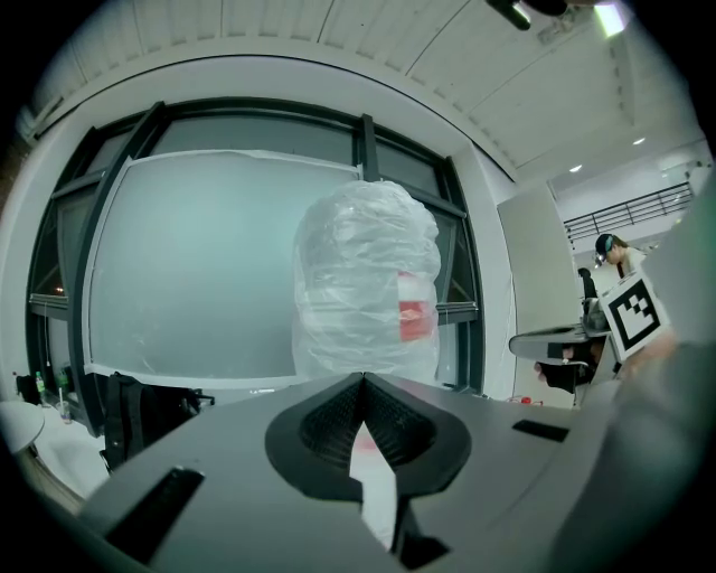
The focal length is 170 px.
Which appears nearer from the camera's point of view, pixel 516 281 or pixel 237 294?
pixel 237 294

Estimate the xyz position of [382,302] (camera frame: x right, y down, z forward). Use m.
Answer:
(0.028, 0.020, 0.208)

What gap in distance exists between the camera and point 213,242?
61.6 cm

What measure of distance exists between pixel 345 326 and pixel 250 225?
0.778 m

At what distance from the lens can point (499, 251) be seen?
1.013 meters

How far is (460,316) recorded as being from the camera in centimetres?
105.3

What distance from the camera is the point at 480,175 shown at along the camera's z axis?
1.094m

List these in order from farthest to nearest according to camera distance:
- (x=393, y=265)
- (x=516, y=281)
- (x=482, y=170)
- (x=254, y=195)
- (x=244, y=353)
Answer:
(x=482, y=170) > (x=516, y=281) > (x=254, y=195) > (x=244, y=353) > (x=393, y=265)

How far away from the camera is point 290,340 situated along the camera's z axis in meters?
0.710

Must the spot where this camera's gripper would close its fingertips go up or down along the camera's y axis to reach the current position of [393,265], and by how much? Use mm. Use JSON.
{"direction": "up", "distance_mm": 80}

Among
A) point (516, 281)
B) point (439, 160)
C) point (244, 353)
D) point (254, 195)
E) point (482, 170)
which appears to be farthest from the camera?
point (439, 160)

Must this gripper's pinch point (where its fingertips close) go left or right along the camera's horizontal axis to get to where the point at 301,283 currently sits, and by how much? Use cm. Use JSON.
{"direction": "left", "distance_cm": 9.5}

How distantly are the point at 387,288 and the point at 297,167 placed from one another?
39.33 inches

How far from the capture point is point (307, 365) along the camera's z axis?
0.726ft

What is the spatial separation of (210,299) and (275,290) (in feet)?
0.972

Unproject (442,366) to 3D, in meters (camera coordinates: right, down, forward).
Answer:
(0.761, 0.742, 1.385)

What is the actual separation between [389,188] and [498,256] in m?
1.246

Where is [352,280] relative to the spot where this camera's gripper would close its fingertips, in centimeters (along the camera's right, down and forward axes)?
(-1.7, -6.1, 10.0)

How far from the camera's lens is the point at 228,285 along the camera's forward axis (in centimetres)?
63.2

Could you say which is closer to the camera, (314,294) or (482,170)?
(314,294)

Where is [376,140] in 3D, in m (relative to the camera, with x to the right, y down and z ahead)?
(0.139, -1.233, 1.161)

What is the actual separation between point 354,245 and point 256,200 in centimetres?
80.8

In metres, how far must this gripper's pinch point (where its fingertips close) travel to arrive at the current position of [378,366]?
0.098

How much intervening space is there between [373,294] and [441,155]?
1.913 metres

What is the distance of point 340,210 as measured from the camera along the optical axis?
222 millimetres

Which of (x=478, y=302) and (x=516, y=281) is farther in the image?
(x=478, y=302)

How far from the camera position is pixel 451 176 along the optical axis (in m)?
1.331
